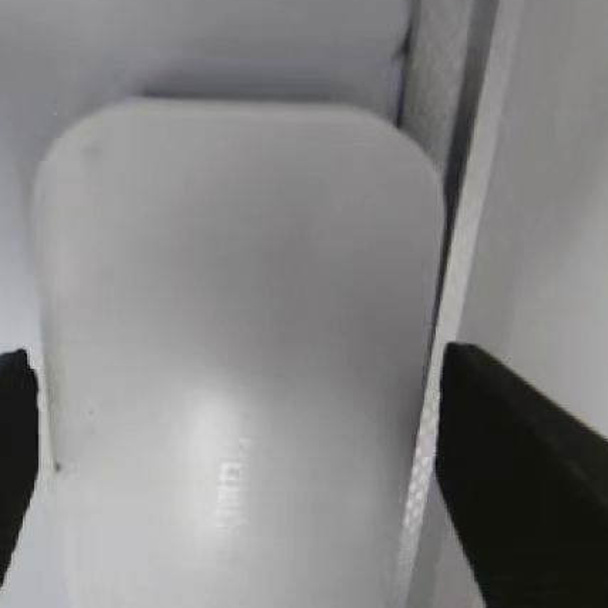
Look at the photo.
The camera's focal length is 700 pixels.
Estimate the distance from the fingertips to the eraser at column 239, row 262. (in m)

0.025 metres

